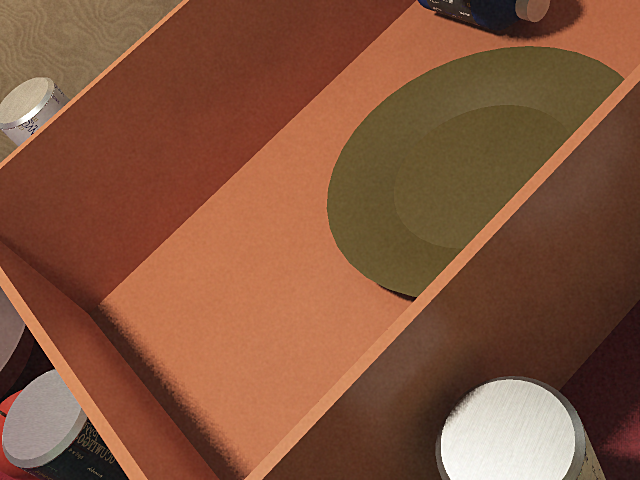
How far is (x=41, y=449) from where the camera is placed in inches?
20.17

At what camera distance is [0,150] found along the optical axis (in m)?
1.326

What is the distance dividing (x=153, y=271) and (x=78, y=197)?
4.00 inches

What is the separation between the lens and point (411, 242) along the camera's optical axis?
0.618 m

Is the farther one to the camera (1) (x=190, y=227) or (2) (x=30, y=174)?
(1) (x=190, y=227)

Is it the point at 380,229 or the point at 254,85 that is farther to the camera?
the point at 254,85

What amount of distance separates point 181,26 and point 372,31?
21.7cm

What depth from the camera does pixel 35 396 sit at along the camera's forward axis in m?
0.544

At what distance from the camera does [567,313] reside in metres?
0.467

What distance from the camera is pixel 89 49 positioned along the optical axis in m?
1.240

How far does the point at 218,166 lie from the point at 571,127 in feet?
1.074

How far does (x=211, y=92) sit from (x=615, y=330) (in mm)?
406

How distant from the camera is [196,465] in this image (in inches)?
21.19

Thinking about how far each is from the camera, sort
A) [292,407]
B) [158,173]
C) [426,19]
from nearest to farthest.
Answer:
[292,407] → [158,173] → [426,19]

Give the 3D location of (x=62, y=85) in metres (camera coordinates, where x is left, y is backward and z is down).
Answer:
(0.417, -1.271, -0.250)

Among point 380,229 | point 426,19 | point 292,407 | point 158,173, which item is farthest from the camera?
point 426,19

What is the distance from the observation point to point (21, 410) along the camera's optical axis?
54.2 cm

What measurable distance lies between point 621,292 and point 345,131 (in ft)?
1.064

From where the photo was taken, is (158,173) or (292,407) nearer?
(292,407)

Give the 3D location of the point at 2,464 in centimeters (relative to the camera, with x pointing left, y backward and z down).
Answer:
(24.4, -60.4, 17.3)

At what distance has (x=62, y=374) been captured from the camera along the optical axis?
0.457m

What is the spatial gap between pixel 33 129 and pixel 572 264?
1.905ft

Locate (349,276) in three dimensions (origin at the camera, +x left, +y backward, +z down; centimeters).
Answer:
(-2.4, -63.3, 2.9)
